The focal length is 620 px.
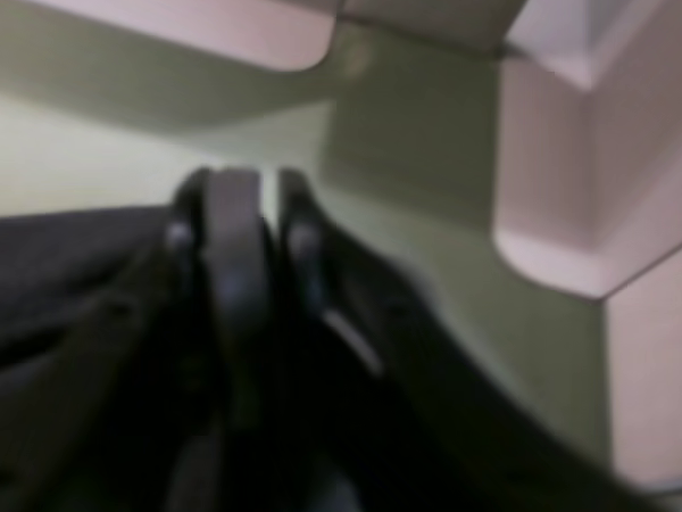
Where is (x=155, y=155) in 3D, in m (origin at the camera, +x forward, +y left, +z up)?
(0.335, 0.103, 0.056)

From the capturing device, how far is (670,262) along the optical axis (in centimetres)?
31.0

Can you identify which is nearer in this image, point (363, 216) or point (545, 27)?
point (363, 216)

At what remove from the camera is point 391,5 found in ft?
1.312

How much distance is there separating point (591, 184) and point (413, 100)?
119 mm

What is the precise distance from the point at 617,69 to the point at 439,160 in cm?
12.4

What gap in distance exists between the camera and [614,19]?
42.5cm

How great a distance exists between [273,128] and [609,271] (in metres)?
0.201

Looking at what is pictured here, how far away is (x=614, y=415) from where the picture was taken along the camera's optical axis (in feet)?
1.053

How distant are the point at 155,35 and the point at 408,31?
0.164 metres

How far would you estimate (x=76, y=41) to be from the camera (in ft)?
1.172

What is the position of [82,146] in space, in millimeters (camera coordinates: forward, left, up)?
(326, 142, 60)

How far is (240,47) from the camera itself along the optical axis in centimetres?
38.8

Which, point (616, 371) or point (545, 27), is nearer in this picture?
point (616, 371)

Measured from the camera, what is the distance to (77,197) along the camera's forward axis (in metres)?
0.311

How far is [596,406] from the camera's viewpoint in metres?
0.330

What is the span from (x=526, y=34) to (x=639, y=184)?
162 mm

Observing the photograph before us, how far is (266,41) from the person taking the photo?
1.295ft

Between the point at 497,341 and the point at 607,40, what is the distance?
22.4cm

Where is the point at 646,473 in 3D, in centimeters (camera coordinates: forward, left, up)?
(28.9, -13.2, -9.5)
